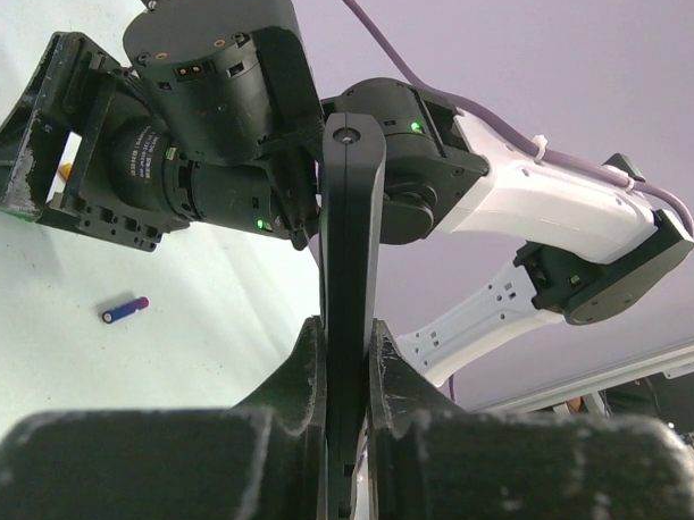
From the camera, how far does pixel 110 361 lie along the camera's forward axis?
1.095 ft

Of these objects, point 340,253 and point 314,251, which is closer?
point 340,253

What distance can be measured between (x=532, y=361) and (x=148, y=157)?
78.7 cm

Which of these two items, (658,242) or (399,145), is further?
(658,242)

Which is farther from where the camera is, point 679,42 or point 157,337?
point 679,42

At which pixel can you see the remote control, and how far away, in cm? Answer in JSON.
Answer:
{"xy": [352, 214], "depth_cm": 8.6}

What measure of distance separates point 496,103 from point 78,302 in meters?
0.669

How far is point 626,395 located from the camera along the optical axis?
902 millimetres

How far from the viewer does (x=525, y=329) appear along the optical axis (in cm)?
43.2

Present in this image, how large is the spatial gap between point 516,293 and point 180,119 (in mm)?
339

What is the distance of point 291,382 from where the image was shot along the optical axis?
0.303 feet

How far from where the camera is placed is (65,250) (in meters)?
0.336

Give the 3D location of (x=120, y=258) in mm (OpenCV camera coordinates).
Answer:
(-195, -1, 385)

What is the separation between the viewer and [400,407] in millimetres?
78

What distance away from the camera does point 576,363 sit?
2.669 feet

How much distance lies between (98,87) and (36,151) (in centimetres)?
4.8

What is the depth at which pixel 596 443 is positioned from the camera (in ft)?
0.109

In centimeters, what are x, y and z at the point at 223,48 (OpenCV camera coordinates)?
(-4.6, -7.9, 16.5)
